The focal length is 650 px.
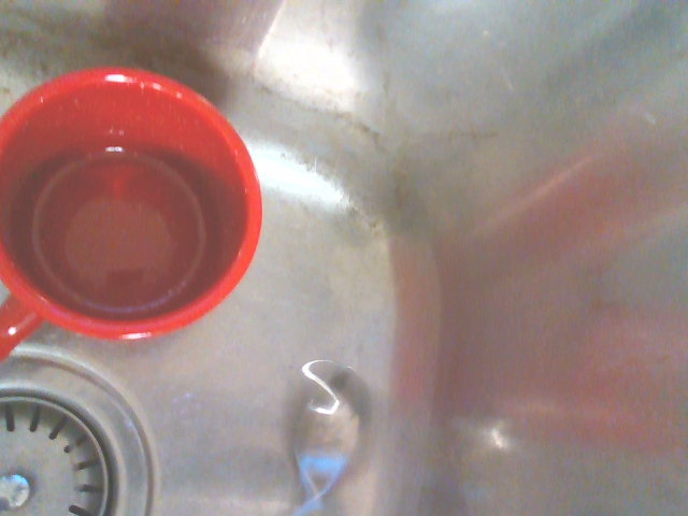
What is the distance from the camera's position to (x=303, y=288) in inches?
11.77

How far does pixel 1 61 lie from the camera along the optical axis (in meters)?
0.250

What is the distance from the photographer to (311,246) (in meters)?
0.302

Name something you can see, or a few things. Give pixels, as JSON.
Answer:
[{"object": "drain", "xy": [54, 441]}]
